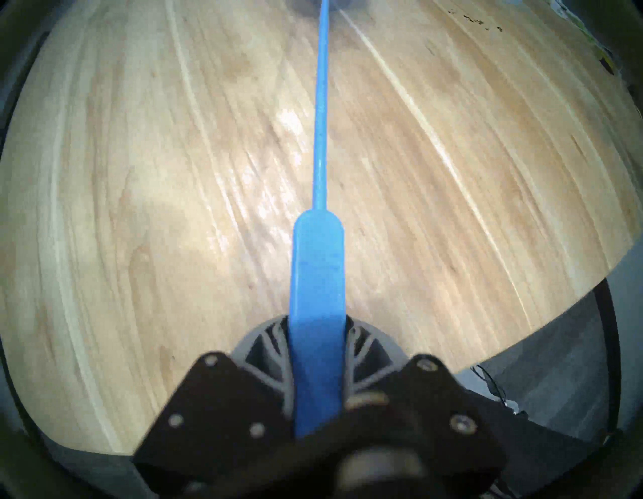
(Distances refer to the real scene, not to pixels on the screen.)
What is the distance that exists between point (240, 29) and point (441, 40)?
0.797ft

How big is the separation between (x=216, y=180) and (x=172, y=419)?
18.0cm

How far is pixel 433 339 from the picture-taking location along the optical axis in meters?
0.181

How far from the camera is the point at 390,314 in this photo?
18.3 cm

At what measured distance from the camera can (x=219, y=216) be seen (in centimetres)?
19.0

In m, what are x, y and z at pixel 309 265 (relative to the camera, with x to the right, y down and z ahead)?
(-0.005, 0.008, 0.111)

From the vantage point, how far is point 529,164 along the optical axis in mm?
223

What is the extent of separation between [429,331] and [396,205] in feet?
0.341

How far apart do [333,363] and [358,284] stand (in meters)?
0.092

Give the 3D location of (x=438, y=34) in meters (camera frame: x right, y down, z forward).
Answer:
(0.150, -0.271, 0.258)

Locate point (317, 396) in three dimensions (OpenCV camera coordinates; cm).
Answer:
(-0.1, 6.1, 9.6)

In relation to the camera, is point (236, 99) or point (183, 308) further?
point (236, 99)

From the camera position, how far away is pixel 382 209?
0.200m

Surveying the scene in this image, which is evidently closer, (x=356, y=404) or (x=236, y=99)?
(x=356, y=404)

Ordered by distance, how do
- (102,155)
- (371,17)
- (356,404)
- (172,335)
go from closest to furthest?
(356,404) → (172,335) → (102,155) → (371,17)

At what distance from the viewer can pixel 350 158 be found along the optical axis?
208 millimetres

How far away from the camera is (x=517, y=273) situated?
19.6cm

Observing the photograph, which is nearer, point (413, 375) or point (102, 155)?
point (413, 375)

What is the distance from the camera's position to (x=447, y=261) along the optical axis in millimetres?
194

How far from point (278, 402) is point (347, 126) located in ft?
0.712

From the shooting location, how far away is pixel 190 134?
204 millimetres

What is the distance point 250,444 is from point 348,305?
13.8 cm

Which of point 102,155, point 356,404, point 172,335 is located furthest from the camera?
point 102,155
